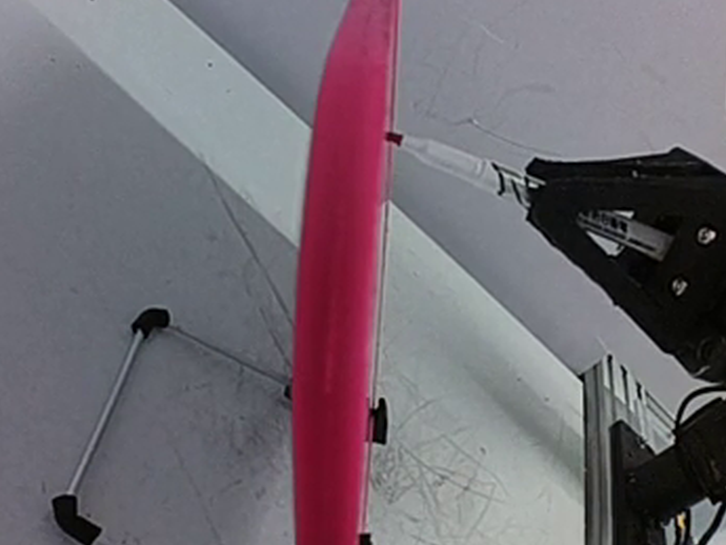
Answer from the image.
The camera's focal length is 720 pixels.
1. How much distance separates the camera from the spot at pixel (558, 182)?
9.3 in
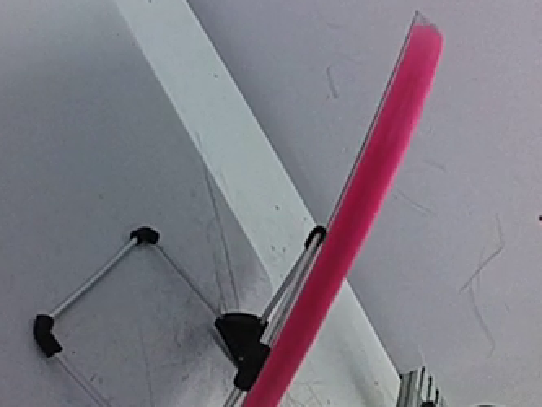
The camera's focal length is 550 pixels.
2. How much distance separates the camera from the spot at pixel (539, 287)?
28.0 in
